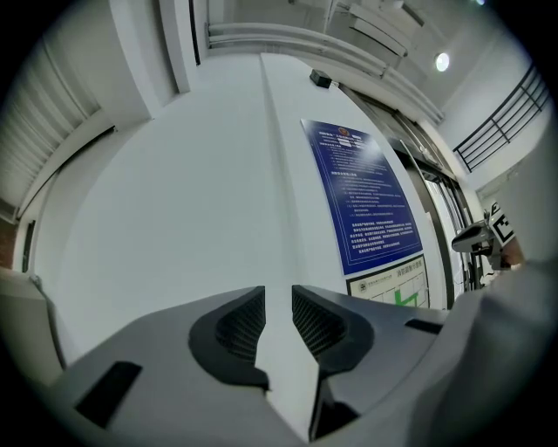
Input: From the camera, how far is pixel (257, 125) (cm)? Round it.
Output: 33 cm
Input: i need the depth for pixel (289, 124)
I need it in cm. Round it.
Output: 34 cm
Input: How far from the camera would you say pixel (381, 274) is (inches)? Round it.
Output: 9 in
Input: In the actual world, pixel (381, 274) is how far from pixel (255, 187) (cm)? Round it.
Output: 32 cm
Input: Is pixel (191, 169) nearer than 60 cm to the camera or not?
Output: Yes
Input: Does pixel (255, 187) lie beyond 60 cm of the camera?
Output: No
